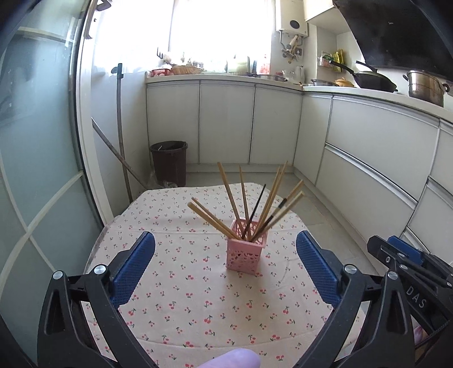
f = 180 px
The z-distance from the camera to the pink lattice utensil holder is 12.8 inches.
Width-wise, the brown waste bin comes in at 8.6 inches.
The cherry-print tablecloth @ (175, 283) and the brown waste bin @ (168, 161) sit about 33.4 inches from each other.
